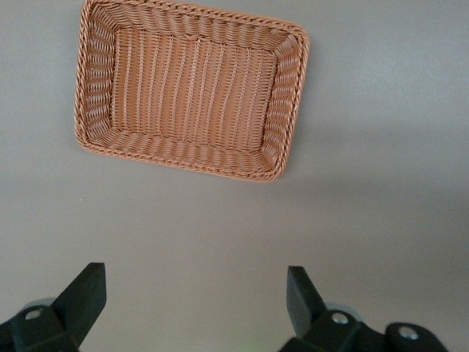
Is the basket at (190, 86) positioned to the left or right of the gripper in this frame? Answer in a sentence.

With the gripper as reference, the basket sits to the left.

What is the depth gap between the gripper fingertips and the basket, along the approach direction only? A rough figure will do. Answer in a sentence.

Counting only the direction the gripper points, the basket is ahead of the jaw tips by 376 millimeters.

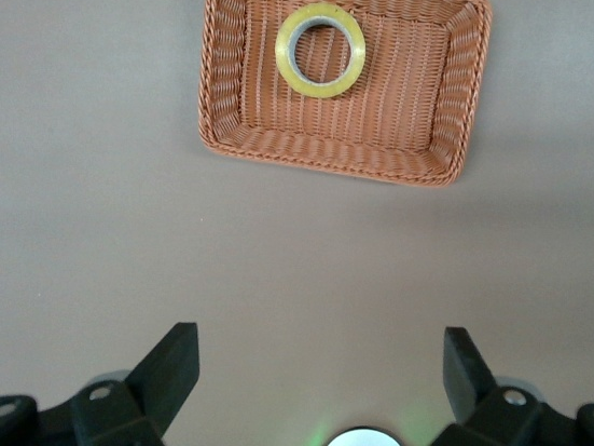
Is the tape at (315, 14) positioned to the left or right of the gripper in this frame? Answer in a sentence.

With the gripper as reference, the tape sits to the left.

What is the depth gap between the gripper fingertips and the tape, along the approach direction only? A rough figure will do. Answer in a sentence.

Counting only the direction the gripper points, the tape is ahead of the jaw tips by 362 millimeters.

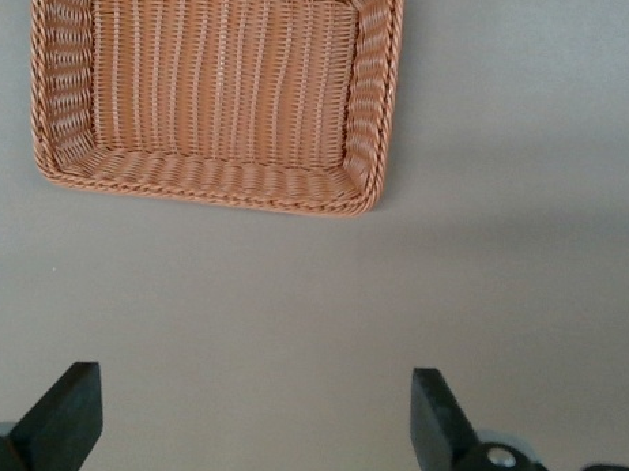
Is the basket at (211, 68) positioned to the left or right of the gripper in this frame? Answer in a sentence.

With the gripper as reference, the basket sits to the left.

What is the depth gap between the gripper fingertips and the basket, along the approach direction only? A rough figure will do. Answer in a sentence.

Counting only the direction the gripper points, the basket is ahead of the jaw tips by 397 millimeters.

